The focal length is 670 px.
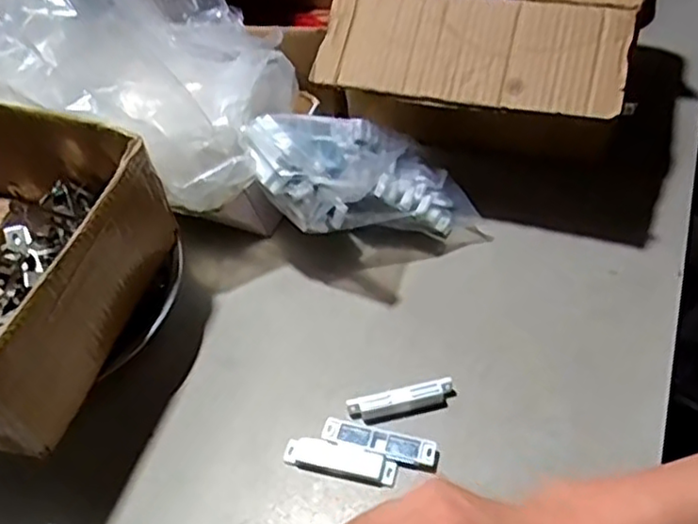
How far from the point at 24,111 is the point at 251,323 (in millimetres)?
276

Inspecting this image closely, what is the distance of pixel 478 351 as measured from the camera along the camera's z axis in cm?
61.1

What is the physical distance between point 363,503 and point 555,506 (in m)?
0.20

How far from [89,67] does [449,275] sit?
0.41m

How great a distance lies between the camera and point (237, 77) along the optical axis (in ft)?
2.23

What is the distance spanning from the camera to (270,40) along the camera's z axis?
68.9 cm

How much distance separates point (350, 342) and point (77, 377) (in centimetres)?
24.2

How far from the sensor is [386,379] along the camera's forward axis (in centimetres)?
60.1

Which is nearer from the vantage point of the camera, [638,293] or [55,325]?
[55,325]

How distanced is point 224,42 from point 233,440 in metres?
0.41

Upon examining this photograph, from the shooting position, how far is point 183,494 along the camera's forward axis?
1.792 feet

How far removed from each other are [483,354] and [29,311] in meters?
0.38

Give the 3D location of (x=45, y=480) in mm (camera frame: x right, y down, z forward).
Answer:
(-280, 201, 619)

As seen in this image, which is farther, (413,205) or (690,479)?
(413,205)

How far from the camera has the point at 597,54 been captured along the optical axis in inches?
22.88

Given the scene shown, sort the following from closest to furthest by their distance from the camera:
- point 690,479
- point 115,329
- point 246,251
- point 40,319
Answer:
1. point 690,479
2. point 40,319
3. point 115,329
4. point 246,251

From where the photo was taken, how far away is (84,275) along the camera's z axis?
0.50 m

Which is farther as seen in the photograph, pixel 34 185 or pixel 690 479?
pixel 34 185

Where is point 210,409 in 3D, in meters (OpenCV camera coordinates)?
(-0.124, 0.132, 0.601)

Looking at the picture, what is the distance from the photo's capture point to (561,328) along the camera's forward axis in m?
0.63

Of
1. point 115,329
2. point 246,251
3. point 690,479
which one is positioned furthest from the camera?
point 246,251

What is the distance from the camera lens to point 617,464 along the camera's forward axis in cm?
54.0

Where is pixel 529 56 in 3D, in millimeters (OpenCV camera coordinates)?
(162, -184, 599)
